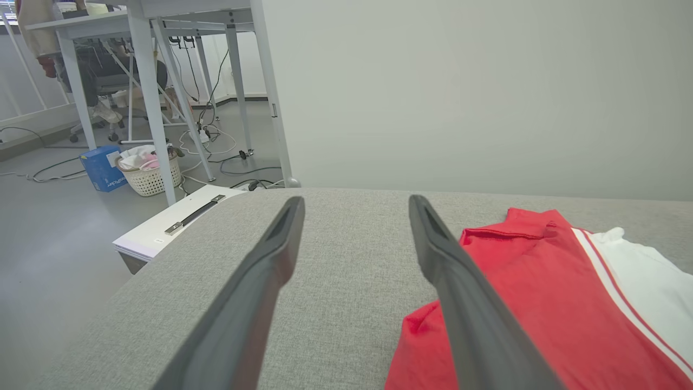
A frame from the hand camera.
**Question:** Which object has the greater depth, the spot at pixel 566,357 or the spot at pixel 248,64? Tell me briefly.
**Answer:** The spot at pixel 248,64 is more distant.

**Question:** From the spot at pixel 248,64, how far is the spot at pixel 462,66 in inches? Tell me briefly.
**Answer:** That's roughly 104.1 inches.

**Question:** Which object, the spot at pixel 126,325 or the spot at pixel 629,85, has more distance to the camera? Tell me briefly.
**Answer:** The spot at pixel 629,85 is farther.

